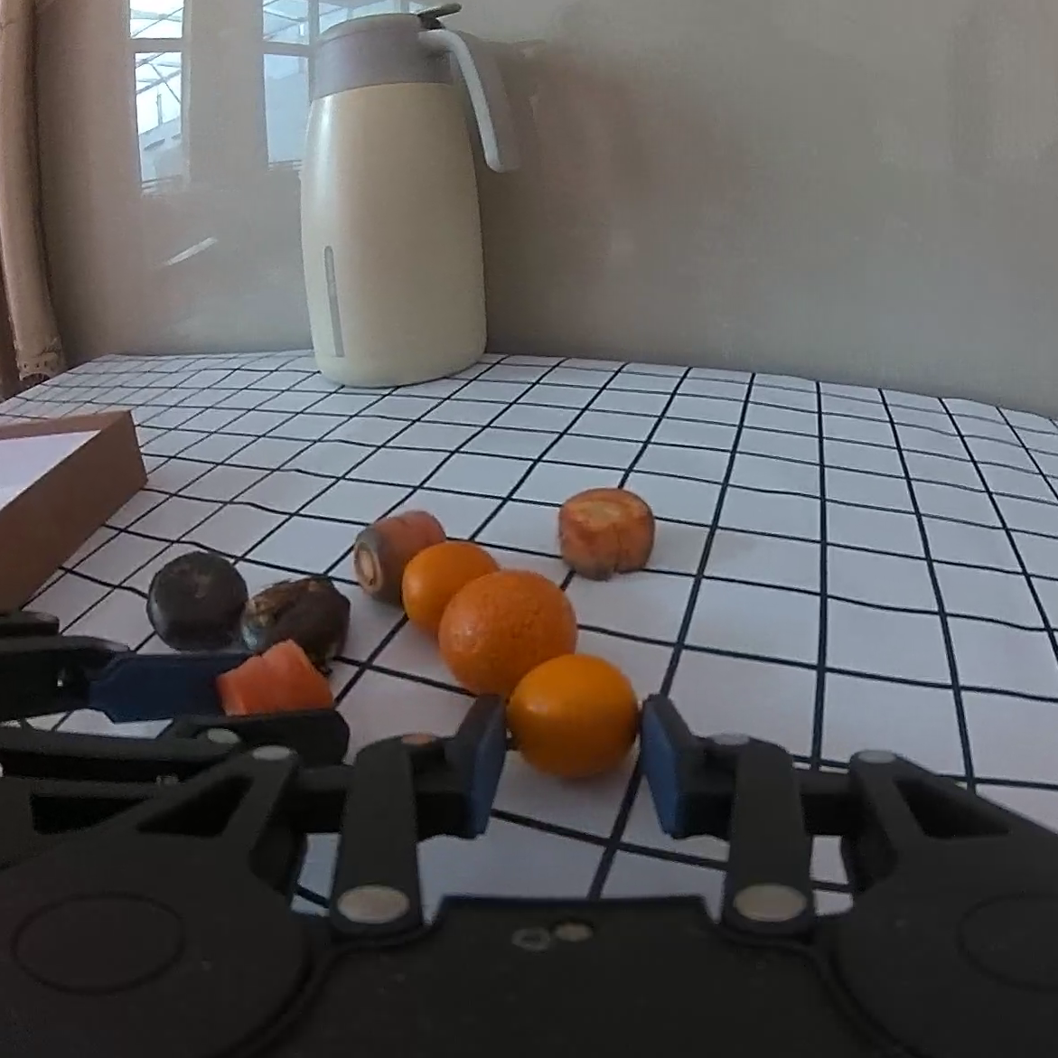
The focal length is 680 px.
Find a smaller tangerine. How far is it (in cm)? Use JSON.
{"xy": [573, 711], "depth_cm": 14.0}
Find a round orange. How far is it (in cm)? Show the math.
Pixel: (508, 622)
Endpoints: (447, 666), (561, 590)
Span in the image = sqrt((561 - 447)^2 + (666 - 590)^2) = 137 px
True span: about 3.8 cm
Depth = focal length * true span / span in the image = 680 * 3.8 / 137 = 18.9 cm
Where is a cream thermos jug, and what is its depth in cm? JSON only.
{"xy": [388, 181], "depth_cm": 38.0}
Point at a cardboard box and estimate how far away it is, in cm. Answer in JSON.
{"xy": [21, 495], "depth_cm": 23.2}
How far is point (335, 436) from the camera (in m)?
0.38
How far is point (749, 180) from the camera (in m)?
0.41
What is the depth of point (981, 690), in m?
0.19
